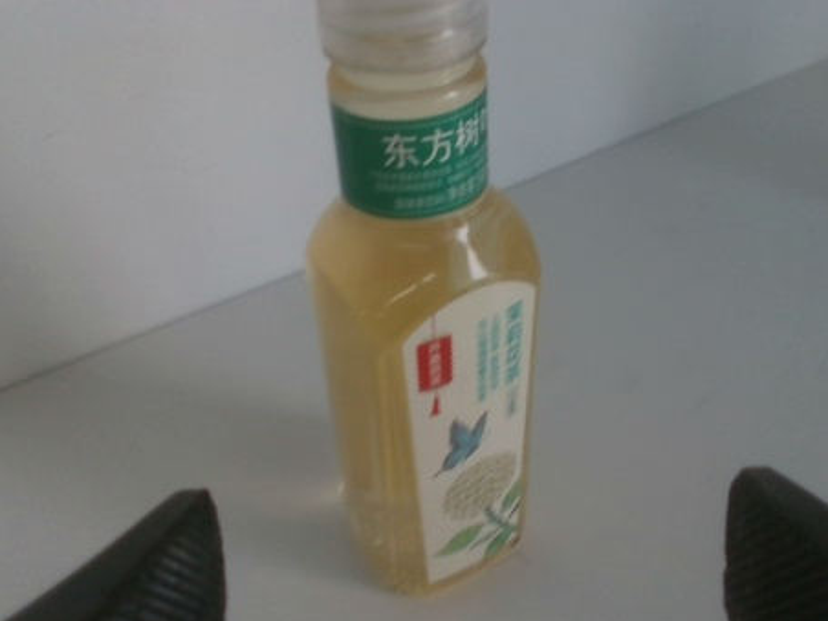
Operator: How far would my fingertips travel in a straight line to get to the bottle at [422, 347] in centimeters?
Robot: 11.9cm
